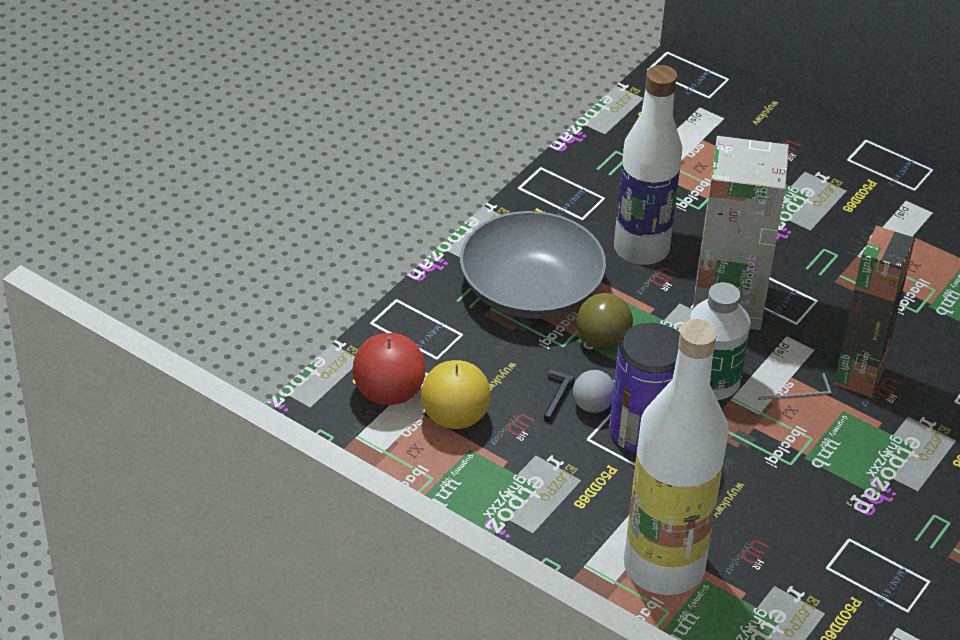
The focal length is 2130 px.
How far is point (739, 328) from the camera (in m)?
2.070
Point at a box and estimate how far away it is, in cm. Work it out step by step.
Location: (874, 310)
Edge pixels: (851, 306), (896, 316)
Apparent span = sqrt((896 - 851)^2 + (316 - 306)^2) = 46 px
Real span: about 4.4 cm
Distance from the camera = focal length * real span / apparent span = 2130 * 4.4 / 46 = 203.7 cm
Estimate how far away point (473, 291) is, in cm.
218.2
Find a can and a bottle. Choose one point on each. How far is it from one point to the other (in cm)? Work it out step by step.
Can: at (640, 377), depth: about 199.3 cm
Bottle: at (677, 472), depth: about 183.0 cm
Difference in the image plane: about 8.0 cm
Depth difference = 199.3 - 183.0 = 16.3 cm
Distance = sqrt(difference in the image plane^2 + depth difference^2) = sqrt(8.0^2 + 16.3^2) = 18.2 cm
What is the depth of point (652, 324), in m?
2.024
